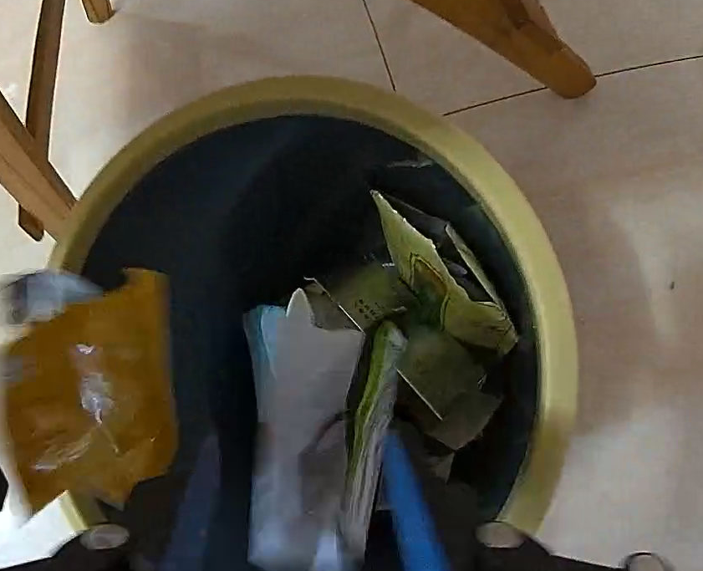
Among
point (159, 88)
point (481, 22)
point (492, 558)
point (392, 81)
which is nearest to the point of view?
point (492, 558)

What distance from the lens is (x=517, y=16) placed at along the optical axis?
0.27 m

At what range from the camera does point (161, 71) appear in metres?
0.55

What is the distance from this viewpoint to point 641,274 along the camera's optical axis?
1.230ft

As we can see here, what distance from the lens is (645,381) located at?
364mm

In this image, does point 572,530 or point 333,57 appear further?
point 333,57

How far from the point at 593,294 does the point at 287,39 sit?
1.286 feet

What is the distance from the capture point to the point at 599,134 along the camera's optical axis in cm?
39.7

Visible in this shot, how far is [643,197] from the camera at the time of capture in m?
0.38

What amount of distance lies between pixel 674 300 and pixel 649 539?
0.20 metres

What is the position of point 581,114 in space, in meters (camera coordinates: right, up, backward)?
(0.205, 0.151, -0.403)

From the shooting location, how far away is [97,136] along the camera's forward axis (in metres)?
0.56

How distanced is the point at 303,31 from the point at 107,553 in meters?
0.53

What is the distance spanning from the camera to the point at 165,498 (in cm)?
8.9

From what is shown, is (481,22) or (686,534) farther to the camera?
(686,534)

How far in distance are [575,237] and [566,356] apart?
0.883 feet

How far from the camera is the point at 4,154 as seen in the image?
0.922 ft

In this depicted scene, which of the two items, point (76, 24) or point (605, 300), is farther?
point (76, 24)

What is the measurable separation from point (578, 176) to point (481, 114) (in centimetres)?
10.2

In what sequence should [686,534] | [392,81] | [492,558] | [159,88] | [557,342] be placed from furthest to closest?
1. [159,88]
2. [392,81]
3. [686,534]
4. [557,342]
5. [492,558]

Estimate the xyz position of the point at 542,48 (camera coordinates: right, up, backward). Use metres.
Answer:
(0.133, 0.162, -0.306)

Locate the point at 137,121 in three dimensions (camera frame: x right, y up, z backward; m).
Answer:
(-0.247, 0.197, -0.545)

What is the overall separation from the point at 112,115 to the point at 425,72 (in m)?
0.38
